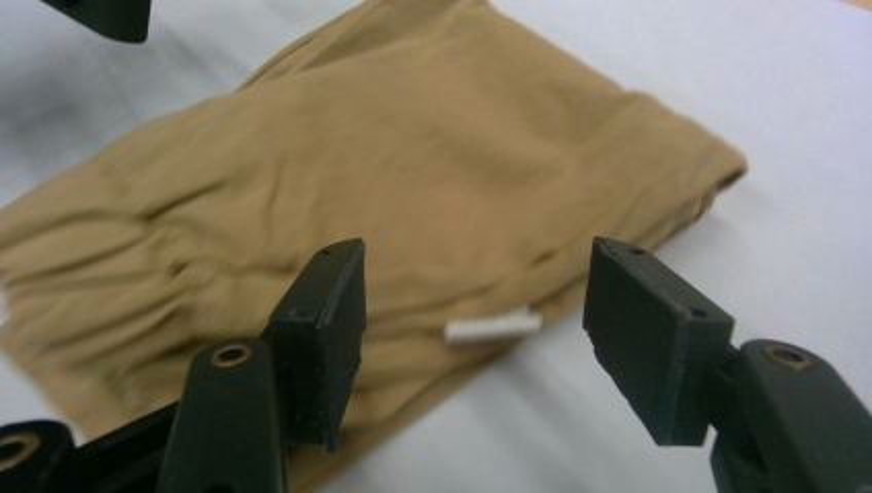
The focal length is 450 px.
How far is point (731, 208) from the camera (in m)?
0.17
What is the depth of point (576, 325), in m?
0.15
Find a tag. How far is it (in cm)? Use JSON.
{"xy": [492, 327], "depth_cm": 14.6}
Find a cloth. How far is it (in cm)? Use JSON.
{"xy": [391, 155], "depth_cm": 18.5}
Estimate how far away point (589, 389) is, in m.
0.14
